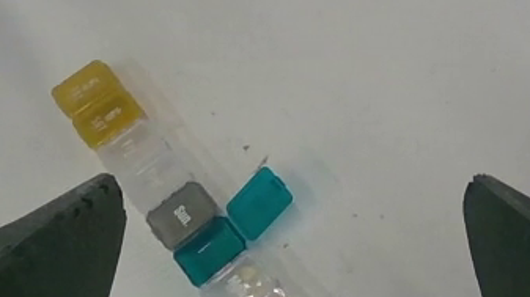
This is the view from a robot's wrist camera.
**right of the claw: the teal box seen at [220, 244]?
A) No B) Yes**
A

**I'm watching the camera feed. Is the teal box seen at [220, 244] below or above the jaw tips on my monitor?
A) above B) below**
B

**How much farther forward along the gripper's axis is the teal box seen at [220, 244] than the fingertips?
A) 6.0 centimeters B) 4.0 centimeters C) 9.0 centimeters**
C

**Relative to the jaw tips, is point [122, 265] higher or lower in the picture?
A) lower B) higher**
A

